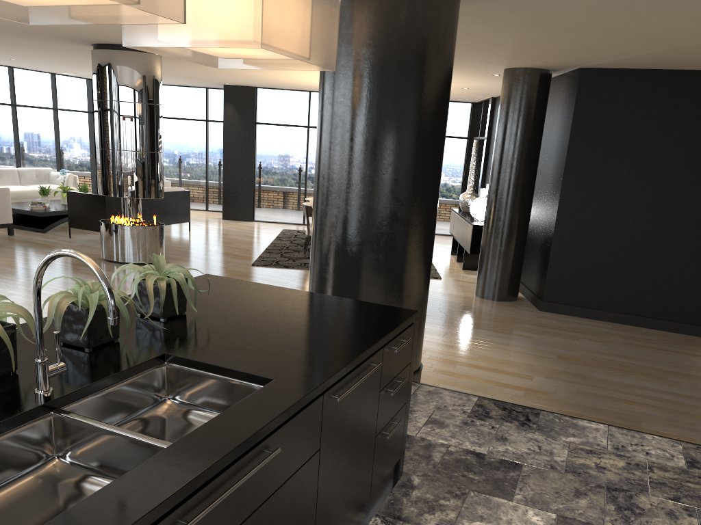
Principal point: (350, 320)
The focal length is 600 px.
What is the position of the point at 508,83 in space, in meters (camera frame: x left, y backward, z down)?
(-1.83, -6.99, -2.74)

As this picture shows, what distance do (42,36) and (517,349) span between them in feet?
21.4

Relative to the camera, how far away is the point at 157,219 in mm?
10343

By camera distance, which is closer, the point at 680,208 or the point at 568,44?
the point at 568,44

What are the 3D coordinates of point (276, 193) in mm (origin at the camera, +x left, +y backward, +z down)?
(1574, -12923, -2710)

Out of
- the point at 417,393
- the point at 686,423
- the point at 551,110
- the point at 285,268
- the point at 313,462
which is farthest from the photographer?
the point at 285,268

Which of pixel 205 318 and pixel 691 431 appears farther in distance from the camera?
pixel 691 431

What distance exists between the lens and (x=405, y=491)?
2.86 metres

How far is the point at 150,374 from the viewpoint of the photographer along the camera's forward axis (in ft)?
6.47

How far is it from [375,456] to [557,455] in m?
1.31

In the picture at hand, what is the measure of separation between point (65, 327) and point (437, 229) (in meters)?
11.5

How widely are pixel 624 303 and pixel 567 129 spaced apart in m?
2.08

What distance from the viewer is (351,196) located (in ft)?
12.4

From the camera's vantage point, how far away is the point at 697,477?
318 centimetres

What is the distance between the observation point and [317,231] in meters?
3.95

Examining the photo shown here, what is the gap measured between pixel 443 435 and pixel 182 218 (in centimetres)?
865

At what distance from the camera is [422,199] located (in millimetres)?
3942

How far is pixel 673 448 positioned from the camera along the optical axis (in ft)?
11.4

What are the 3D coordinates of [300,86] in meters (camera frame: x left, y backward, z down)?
(0.95, -11.45, -4.44)

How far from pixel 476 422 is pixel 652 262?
13.7 ft

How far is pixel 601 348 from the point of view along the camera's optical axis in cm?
600

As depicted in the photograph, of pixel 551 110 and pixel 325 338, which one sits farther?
pixel 551 110

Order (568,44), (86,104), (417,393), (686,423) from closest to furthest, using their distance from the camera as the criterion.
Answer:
(417,393)
(686,423)
(568,44)
(86,104)
